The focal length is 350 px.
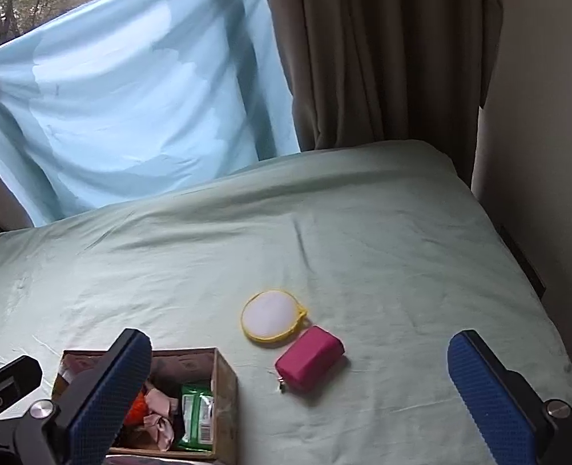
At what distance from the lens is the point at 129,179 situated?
42.84 inches

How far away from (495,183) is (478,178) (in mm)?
88

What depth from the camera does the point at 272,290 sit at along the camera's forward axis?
0.597m

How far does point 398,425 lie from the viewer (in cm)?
39.2

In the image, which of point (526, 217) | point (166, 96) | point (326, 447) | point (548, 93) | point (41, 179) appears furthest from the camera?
point (41, 179)

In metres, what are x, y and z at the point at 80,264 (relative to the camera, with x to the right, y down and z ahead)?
(-0.504, 0.077, 0.749)

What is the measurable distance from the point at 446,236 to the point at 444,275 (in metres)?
0.089

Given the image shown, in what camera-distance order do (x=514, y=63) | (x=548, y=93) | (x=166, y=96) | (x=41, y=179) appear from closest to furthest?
1. (x=548, y=93)
2. (x=514, y=63)
3. (x=166, y=96)
4. (x=41, y=179)

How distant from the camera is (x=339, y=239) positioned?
653 millimetres

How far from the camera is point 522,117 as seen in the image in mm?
606

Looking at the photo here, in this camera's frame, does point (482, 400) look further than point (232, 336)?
No

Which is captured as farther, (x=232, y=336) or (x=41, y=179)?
(x=41, y=179)

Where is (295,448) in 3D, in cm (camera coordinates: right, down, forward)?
(1.0, 28.4, 39.9)

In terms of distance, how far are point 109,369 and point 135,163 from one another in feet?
3.585

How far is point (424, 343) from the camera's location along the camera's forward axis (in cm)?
46.9

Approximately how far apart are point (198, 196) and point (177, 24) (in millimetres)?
471

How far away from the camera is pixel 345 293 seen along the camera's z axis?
563 millimetres

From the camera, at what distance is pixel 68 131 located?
0.929m

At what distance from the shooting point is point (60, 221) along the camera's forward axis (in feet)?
2.980

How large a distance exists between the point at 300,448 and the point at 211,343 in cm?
22.6

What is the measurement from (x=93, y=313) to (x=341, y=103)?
0.707 metres

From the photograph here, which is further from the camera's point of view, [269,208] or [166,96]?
[166,96]

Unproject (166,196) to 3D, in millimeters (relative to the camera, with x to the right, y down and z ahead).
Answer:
(-286, -85, 806)
